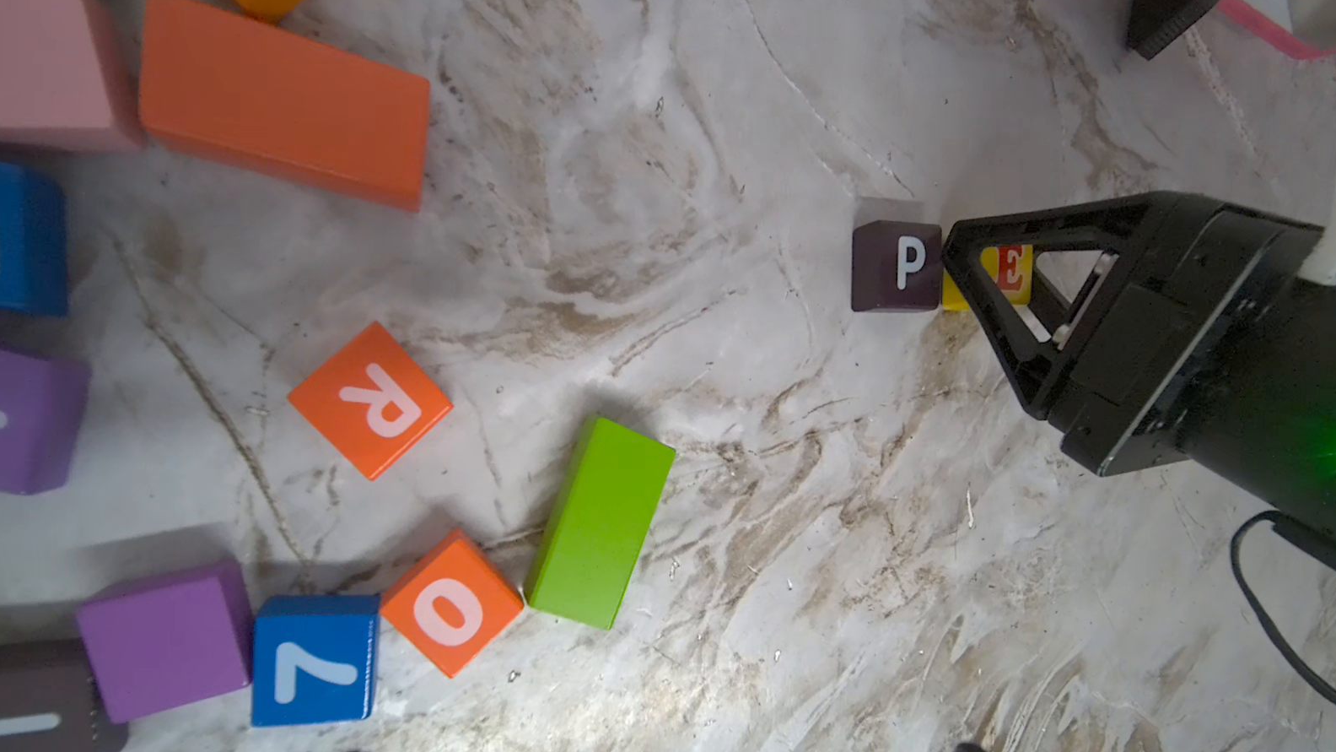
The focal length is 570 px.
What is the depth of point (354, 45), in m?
0.156
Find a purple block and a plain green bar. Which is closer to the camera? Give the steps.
Purple block: at (163, 627), depth ≈ 14.2 cm
Plain green bar: at (607, 504), depth ≈ 18.0 cm
Comparison: 14.2 < 18.0
Closer: purple block
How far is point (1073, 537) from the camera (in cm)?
28.4
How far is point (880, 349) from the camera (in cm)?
22.9
